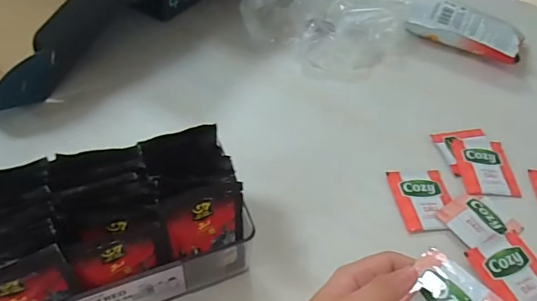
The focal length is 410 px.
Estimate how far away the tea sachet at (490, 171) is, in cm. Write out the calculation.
Edges: (451, 141), (521, 196)
Real size ≈ 10.5 cm
Size in pixels = √((521 − 451)² + (196 − 141)²) = 89 px
Depth = focal length × real size / size in pixels = 410 × 10.5 / 89 = 48.4 cm
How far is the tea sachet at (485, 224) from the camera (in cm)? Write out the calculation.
Edges: (436, 213), (523, 230)
Real size ≈ 9.2 cm
Size in pixels = √((523 − 436)² + (230 − 213)²) = 89 px
Depth = focal length × real size / size in pixels = 410 × 9.2 / 89 = 42.4 cm
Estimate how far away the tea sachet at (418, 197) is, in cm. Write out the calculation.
Edges: (393, 198), (451, 198)
Real size ≈ 6.4 cm
Size in pixels = 451 − 393 = 58 px
Depth = focal length × real size / size in pixels = 410 × 6.4 / 58 = 45.2 cm
